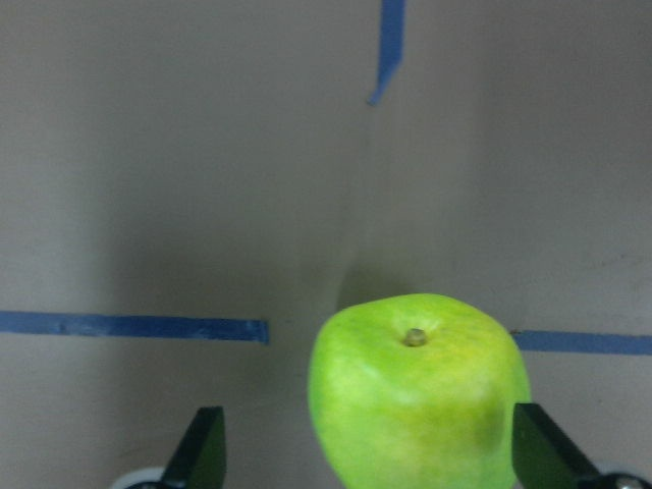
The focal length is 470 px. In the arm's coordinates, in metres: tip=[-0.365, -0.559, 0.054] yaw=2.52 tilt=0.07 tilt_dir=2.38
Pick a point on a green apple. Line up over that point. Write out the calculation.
Green apple: pixel (418, 381)
Spot straight below the gripper: (365, 415)
Offset right in the image ~ 0.016 m
Offset up in the image ~ 0.016 m
Image right, in the arm's axes = (cos(yaw), sin(yaw)) = (cos(2.52), sin(2.52)) = (-0.813, 0.582)
Image up, in the arm's axes = (-sin(yaw), cos(yaw)) = (-0.582, -0.813)
Move = offset right * image right + offset up * image up = 0.016 * (-0.813, 0.582) + 0.016 * (-0.582, -0.813) = (-0.022, -0.004) m
New position = tip + move = (-0.365, -0.559) + (-0.022, -0.004) = (-0.387, -0.563) m
Distance to move = sqrt((-0.022)**2 + (-0.004)**2) = 0.022 m
Already lined up (within 0.02 m)? 0.022 >= 0.02, so no
